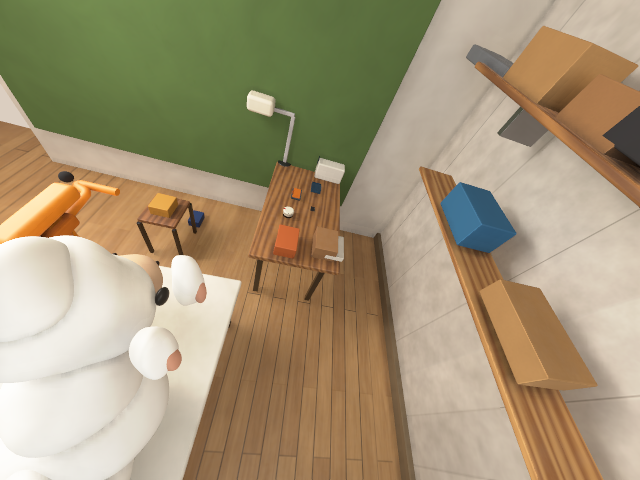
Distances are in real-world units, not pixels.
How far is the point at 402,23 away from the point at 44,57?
2742 millimetres

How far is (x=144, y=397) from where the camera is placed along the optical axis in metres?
0.847

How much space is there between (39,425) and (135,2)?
2.356m

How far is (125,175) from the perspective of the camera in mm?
2780

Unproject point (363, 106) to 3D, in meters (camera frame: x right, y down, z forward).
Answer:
(0.370, -1.134, 2.015)

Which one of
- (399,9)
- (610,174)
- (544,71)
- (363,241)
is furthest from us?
(363,241)

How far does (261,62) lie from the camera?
71.47 inches

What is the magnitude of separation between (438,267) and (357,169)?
124.4cm

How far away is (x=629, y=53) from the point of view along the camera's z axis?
109.6 cm

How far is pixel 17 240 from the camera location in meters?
0.473

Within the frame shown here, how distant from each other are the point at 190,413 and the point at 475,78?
2915mm

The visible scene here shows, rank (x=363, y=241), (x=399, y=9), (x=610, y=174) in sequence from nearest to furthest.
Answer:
(x=610, y=174) < (x=399, y=9) < (x=363, y=241)

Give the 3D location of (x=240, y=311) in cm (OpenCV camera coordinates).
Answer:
(-75.7, 68.1, 225.8)

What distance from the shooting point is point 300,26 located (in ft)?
5.390

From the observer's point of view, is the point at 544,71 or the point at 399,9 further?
the point at 399,9

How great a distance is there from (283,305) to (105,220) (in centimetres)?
202.5

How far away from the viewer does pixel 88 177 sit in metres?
2.686

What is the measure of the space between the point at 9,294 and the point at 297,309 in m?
2.110

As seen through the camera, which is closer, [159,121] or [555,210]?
[555,210]

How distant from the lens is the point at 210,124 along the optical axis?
7.242 ft

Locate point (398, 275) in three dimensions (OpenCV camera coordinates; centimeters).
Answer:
(86.5, 39.1, 261.2)

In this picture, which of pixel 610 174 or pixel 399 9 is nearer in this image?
pixel 610 174

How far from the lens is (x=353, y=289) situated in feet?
9.067
